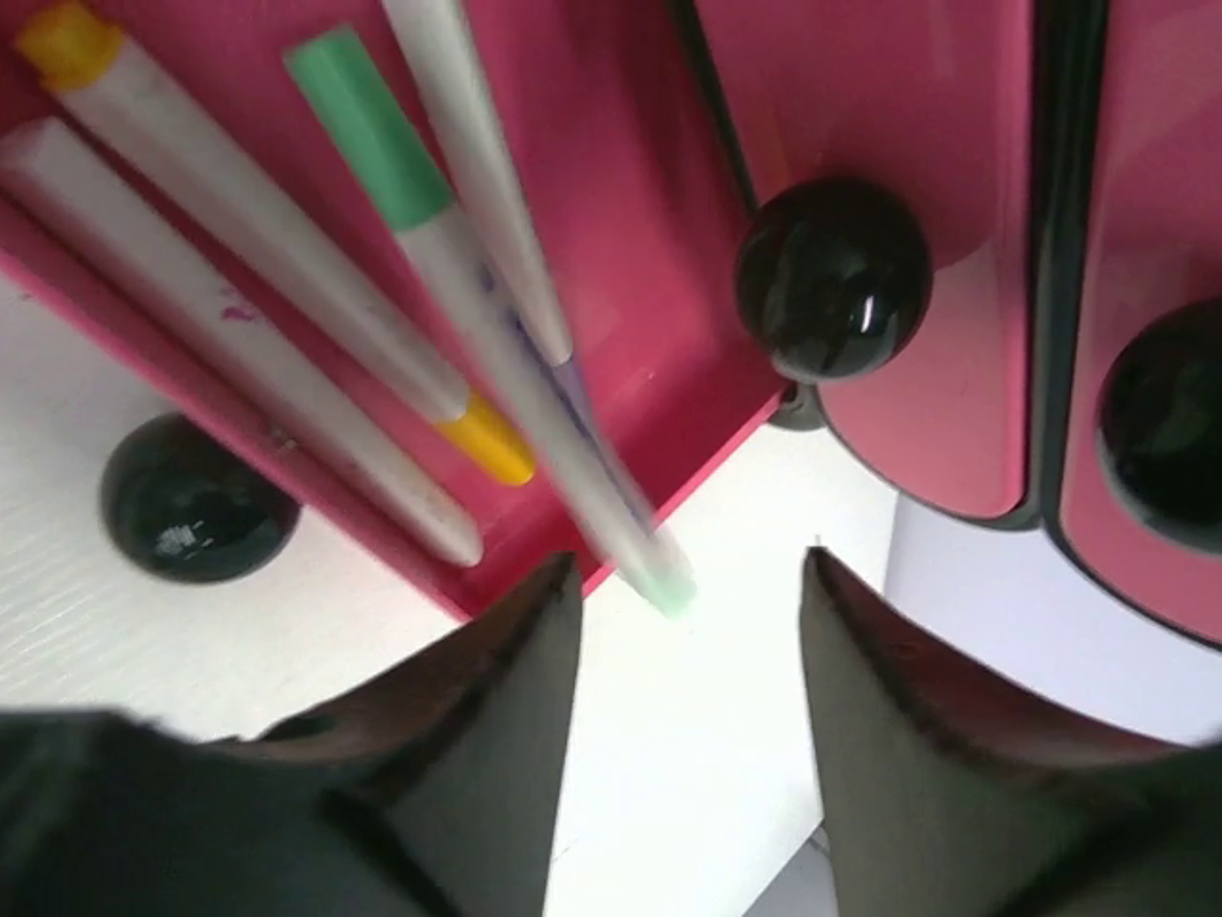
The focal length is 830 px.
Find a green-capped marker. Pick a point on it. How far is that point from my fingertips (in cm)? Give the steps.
Where the fingertips would meet: pixel (689, 564), depth ≈ 14.9 cm
Green-capped marker: pixel (338, 77), depth ≈ 13.0 cm
Ahead = object depth - fingertip depth = 13.0 - 14.9 = -1.9 cm
Right of the fingertips ≈ -5.5 cm
Down from the fingertips ≈ -7.9 cm
Straight-line distance = sqrt(ahead^2 + right^2 + down^2) = sqrt((-1.9)^2 + (-5.5)^2 + (-7.9)^2) = 9.8 cm
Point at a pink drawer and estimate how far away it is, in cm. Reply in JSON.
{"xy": [619, 161], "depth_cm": 18.6}
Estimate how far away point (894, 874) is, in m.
0.087
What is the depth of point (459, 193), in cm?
15.7
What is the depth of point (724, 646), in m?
0.374
